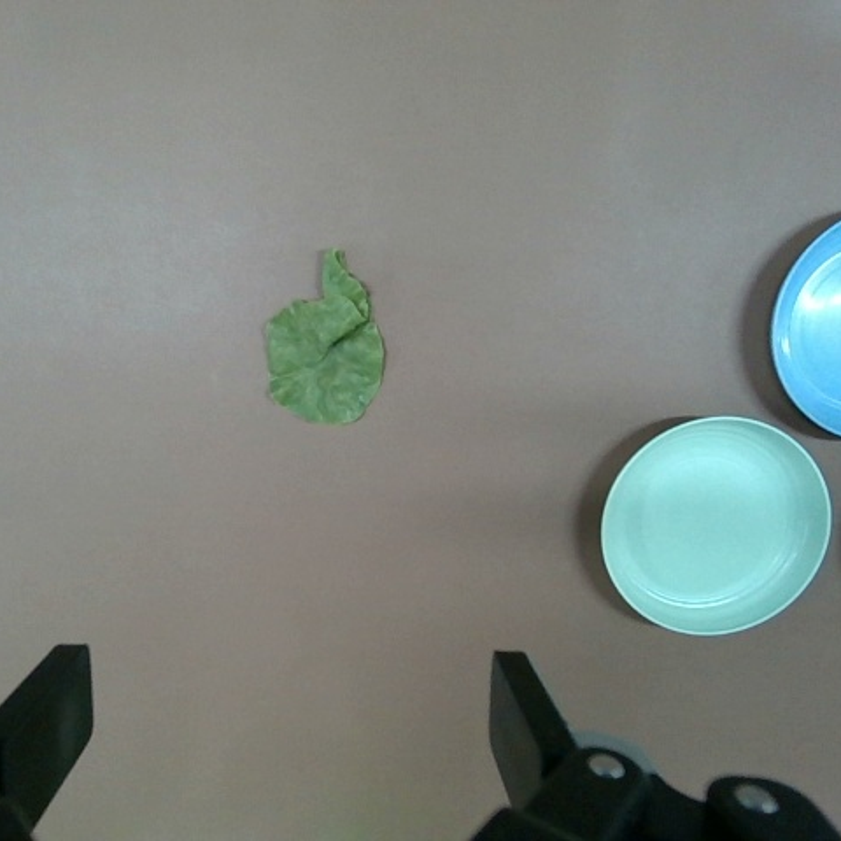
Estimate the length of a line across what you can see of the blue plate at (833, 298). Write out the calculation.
True span ≈ 17.0 cm
Edge pixels: (830, 228), (830, 431)
Span in pixels = 431 - 228 = 203 px
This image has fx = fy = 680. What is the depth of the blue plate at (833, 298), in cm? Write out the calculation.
Distance from the camera = focal length * true span / span in pixels = 680 * 17.0 / 203 = 56.9 cm
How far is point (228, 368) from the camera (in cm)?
60.7
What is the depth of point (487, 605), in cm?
63.3
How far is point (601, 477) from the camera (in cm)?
61.2
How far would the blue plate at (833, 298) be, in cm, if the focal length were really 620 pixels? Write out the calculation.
Distance from the camera = focal length * true span / span in pixels = 620 * 17.0 / 203 = 51.9 cm
